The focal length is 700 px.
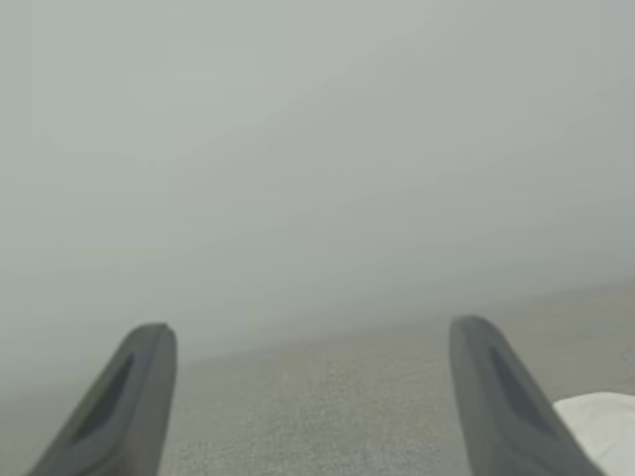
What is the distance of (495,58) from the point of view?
1.875 feet

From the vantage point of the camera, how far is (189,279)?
1.999ft

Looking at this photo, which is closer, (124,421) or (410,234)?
(124,421)

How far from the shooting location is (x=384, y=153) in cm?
58.9

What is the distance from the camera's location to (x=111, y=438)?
83 mm

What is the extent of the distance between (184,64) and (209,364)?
0.237m

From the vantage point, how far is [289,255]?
2.011ft

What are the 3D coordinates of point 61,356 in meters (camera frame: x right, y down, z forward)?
(-0.228, 0.106, 0.621)

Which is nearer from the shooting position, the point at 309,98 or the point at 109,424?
the point at 109,424

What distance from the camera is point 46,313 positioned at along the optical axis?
1.981ft

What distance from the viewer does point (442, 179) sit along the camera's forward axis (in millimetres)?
605

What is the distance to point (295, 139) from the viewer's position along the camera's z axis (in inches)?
22.63

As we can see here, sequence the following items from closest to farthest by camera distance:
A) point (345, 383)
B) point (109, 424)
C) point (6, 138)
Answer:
1. point (109, 424)
2. point (345, 383)
3. point (6, 138)

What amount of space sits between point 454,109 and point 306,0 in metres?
0.148

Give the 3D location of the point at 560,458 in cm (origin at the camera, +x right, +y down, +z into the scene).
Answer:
(2.7, 2.4, 7.4)

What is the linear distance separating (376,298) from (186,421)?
28.9 centimetres

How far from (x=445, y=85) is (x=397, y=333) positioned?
0.232 metres

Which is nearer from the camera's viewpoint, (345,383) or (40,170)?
(345,383)

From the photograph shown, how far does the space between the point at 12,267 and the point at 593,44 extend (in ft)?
1.695

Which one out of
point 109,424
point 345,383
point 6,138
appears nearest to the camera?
point 109,424

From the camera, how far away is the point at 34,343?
0.614m

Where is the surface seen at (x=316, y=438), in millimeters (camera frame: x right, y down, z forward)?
(0, 103, 350)
